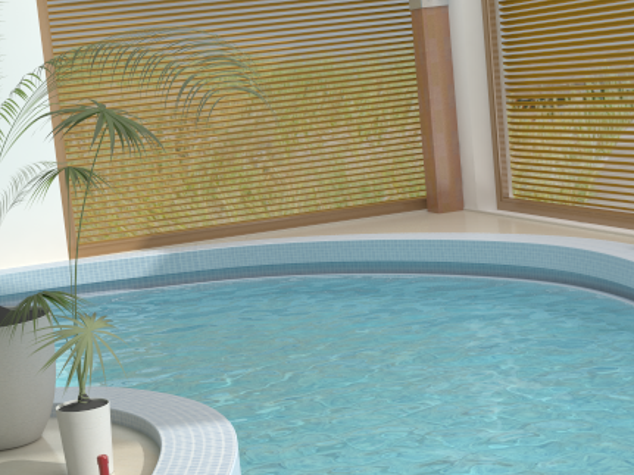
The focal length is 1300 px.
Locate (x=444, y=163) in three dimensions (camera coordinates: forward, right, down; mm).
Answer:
(14257, 1362, -787)

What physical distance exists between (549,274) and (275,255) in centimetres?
279

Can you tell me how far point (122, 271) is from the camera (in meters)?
12.6

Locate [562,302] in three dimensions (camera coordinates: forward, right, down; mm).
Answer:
(10163, 1861, 498)

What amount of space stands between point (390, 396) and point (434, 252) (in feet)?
13.7

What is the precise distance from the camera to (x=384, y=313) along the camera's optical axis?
10.3m

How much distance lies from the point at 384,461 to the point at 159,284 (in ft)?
21.5

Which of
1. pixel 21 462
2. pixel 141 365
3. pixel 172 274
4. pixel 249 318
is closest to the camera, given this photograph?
pixel 21 462

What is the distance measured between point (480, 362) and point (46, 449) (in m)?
3.19

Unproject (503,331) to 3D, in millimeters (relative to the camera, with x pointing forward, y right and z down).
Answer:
(9308, 1302, 664)

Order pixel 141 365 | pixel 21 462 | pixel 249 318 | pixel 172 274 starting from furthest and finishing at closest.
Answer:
pixel 172 274 → pixel 249 318 → pixel 141 365 → pixel 21 462

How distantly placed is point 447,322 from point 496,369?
62.0 inches

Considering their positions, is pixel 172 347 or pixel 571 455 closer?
pixel 571 455

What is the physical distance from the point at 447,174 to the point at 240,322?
4.46m

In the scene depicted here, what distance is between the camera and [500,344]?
8.91 m

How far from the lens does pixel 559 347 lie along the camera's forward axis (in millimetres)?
8673

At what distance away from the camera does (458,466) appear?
6372 mm

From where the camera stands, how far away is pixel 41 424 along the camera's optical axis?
6474 mm

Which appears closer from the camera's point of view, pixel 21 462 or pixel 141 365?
pixel 21 462

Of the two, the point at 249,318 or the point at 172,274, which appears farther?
the point at 172,274

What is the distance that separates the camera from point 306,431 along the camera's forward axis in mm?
7209

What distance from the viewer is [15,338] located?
6.24 m

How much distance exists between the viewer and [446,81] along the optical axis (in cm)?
1417
